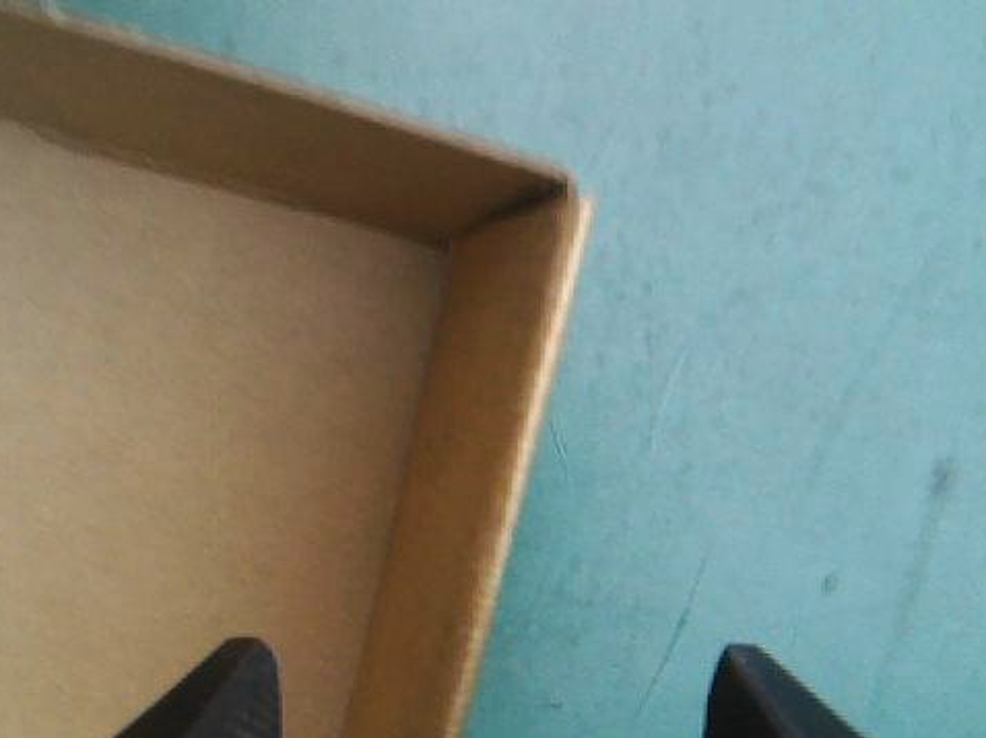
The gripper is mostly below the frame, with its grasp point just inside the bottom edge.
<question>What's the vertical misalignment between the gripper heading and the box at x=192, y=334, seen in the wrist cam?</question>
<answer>up by 16 millimeters</answer>
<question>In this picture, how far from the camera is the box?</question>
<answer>229 millimeters</answer>
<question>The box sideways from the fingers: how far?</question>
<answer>left by 67 millimeters</answer>
